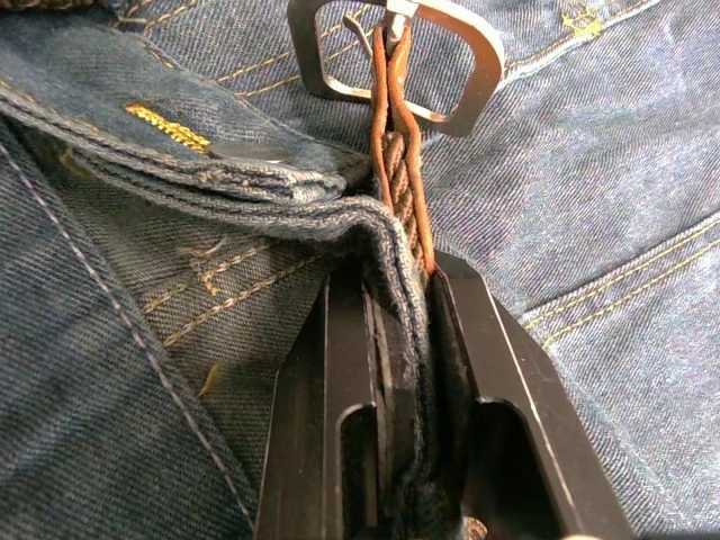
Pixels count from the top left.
Query: What's the z-distance of the buckle at [480, 81] from the camera? Round it.
Result: Depth: 0.09 m.
Query: What distance is the spot at [397, 350] from the camera at? Round it.
Result: Looks like 0.07 m.
Query: How far into the scene is the spot at [693, 514], counting from the camera? Round it.
Result: Its depth is about 0.10 m.
Query: Work out how far the spot at [195, 57] is from the camera's viewpoint. Round it.
Result: I'd estimate 0.11 m.
Query: Tell me how far into the scene the spot at [480, 25] sits, measured from the camera. Round it.
Result: The depth is 0.09 m.
